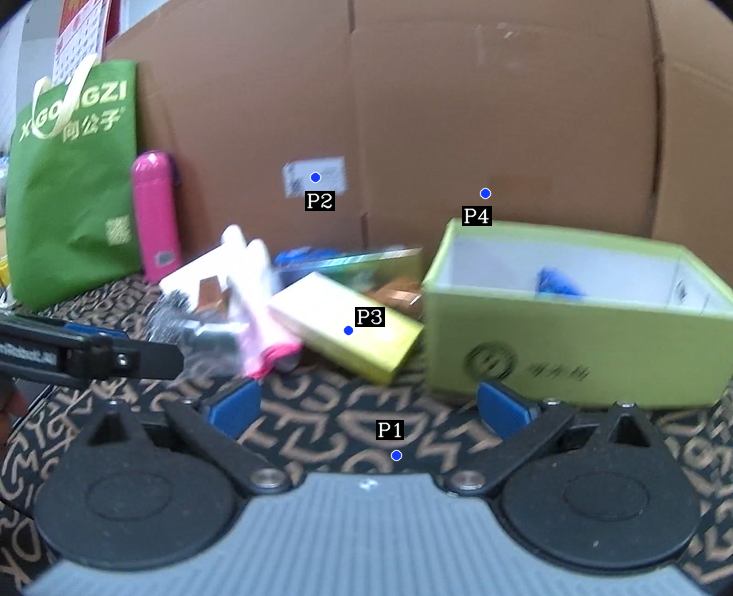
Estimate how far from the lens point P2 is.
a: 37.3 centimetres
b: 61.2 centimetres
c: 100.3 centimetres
a

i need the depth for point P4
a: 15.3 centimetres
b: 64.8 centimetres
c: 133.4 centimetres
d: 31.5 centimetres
d

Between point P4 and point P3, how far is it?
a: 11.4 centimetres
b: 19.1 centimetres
b

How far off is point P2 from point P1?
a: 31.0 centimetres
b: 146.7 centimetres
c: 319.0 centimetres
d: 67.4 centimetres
a

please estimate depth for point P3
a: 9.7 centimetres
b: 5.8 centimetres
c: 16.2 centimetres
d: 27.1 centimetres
d

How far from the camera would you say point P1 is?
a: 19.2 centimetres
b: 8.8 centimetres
a

